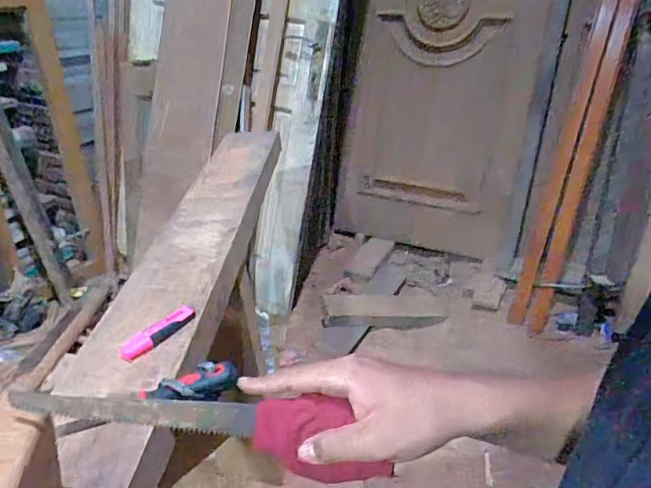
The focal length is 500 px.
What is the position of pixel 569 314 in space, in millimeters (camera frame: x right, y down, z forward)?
(822, 236, 1684)

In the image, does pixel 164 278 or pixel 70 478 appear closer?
pixel 70 478

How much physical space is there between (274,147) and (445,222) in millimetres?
1100

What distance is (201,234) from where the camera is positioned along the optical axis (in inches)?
34.41

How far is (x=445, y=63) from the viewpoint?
163.9 centimetres

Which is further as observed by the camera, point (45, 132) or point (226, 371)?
point (45, 132)

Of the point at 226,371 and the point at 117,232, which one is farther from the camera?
the point at 117,232

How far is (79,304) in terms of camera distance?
2035mm

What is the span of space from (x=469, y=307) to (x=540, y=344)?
25.8cm

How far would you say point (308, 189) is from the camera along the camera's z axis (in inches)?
69.43

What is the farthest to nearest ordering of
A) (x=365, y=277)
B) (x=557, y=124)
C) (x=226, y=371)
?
(x=365, y=277)
(x=557, y=124)
(x=226, y=371)

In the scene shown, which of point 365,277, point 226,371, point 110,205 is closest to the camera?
point 226,371

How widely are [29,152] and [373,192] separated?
1440 millimetres

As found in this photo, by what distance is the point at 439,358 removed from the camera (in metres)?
1.774

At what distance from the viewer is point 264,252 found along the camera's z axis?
1748 millimetres

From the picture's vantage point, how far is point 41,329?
191.1cm

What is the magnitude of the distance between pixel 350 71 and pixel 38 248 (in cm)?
146.8

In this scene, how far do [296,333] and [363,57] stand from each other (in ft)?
3.054

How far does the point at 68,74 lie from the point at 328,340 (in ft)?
4.664

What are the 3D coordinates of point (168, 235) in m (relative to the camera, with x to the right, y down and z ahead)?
(-0.279, -0.015, 0.887)

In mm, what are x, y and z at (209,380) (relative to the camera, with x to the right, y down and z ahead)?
(-129, 151, 554)

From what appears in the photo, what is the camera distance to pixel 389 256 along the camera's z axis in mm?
2023

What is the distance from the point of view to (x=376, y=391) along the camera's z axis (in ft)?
1.132
